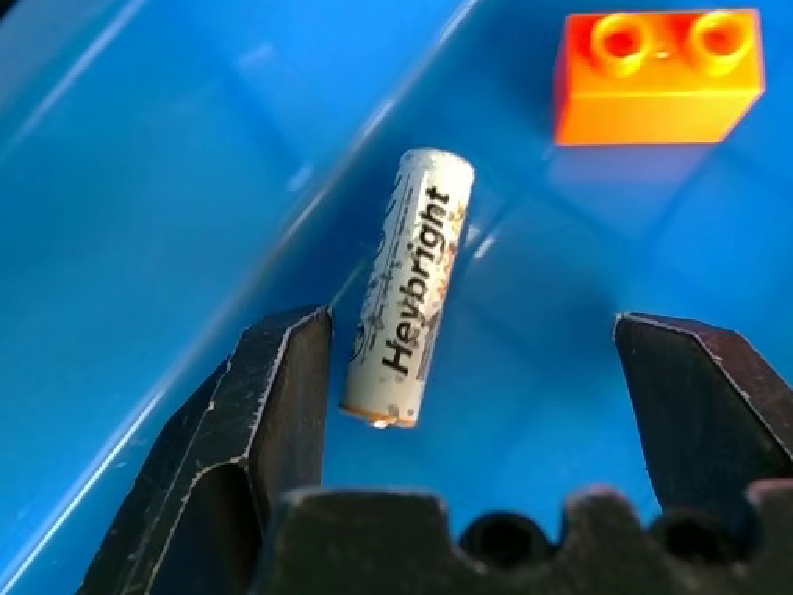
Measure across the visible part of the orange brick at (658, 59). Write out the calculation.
Actual size ≈ 2.4 cm
Endpoints: (658, 11), (660, 144)
Size in the image = sqrt((660 - 658)^2 + (144 - 11)^2) = 133 px
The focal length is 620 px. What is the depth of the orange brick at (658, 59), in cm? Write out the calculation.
Distance from the camera = focal length * actual size / size in the image = 620 * 2.4 / 133 = 11.2 cm
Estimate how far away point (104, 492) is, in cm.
11.3
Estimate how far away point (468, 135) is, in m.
0.13
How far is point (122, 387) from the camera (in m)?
0.11
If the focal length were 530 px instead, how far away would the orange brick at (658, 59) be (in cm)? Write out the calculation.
Distance from the camera = focal length * actual size / size in the image = 530 * 2.4 / 133 = 9.6 cm
